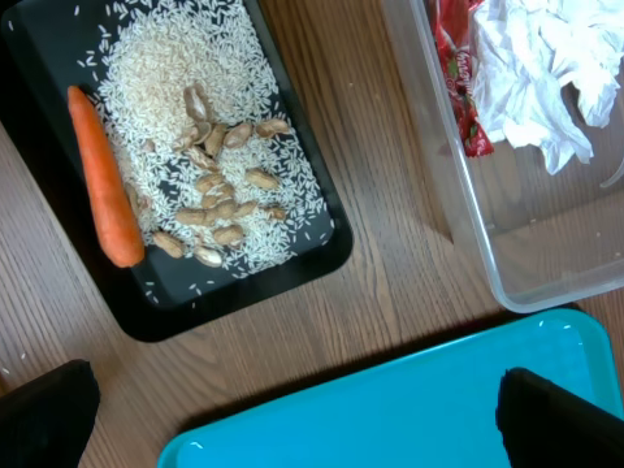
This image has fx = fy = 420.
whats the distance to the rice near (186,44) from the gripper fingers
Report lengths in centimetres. 27.4
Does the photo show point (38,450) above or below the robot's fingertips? Below.
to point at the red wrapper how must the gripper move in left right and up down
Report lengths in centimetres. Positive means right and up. 9.6, 7.2
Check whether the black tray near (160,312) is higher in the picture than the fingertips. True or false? True.
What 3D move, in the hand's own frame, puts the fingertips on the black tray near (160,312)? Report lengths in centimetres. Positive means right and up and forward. -11.6, -14.0, 21.6
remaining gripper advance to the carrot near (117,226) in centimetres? 20.9
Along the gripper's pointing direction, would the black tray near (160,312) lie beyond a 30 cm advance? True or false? False.
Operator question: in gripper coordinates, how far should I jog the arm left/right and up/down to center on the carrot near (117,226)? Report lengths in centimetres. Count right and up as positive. -13.3, -5.8
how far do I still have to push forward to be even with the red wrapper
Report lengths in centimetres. 23.4
